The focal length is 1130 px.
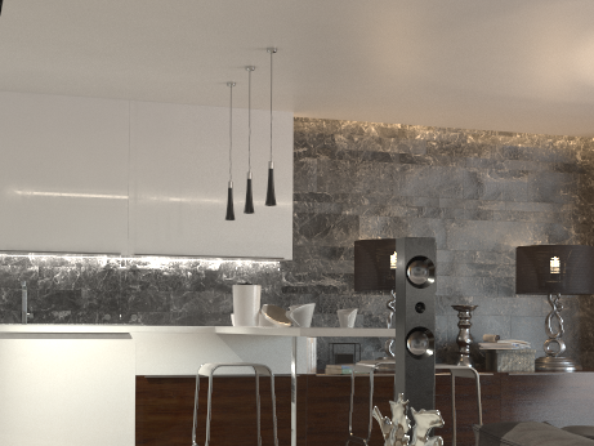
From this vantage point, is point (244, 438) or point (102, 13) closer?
point (102, 13)

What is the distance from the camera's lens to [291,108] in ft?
25.9

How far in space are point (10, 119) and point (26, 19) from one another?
184 centimetres

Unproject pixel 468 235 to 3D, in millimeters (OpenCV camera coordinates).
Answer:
(1324, 96, 8720)

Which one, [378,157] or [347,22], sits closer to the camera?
[347,22]

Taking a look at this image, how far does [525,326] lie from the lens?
28.9 ft

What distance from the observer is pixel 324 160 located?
842 centimetres

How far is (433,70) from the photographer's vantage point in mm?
6652

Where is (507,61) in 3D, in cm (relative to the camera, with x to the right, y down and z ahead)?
(118, -90, 640)

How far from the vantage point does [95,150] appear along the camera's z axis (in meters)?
7.59

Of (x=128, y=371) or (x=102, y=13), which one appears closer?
(x=102, y=13)

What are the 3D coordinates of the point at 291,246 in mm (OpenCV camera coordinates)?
(-34, 170, 7928)

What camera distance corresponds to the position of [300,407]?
24.6 feet

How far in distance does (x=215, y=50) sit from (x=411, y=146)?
2.72 metres

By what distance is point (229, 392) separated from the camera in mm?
7353

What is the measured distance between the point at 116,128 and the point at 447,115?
2298mm

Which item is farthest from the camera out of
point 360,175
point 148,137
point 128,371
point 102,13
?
point 360,175

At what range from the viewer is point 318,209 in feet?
27.5

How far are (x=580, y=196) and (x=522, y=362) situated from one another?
1.59m

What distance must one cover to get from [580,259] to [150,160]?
320 centimetres

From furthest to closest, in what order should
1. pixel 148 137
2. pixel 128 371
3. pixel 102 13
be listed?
1. pixel 148 137
2. pixel 128 371
3. pixel 102 13

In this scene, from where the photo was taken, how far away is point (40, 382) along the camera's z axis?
7.01 m

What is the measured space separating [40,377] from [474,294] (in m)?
3.42
